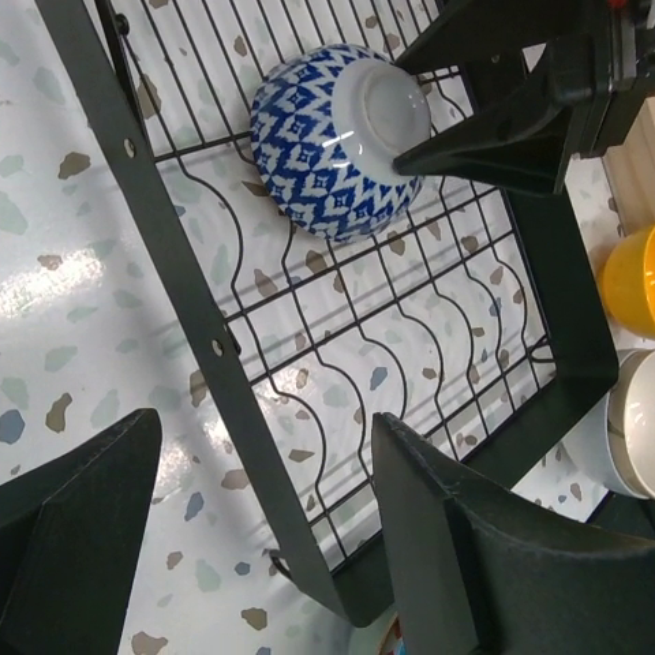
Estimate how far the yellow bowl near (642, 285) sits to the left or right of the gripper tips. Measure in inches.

I'd say 12.0in right.

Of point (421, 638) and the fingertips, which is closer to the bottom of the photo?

Point (421, 638) is closer to the bottom edge than the fingertips.

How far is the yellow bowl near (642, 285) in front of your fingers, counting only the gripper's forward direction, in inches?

9.5in forward.

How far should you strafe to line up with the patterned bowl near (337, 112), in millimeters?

Looks like 32mm right.

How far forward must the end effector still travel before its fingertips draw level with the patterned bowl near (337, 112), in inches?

7.1in from the fingertips.

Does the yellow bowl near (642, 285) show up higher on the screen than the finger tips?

Yes.

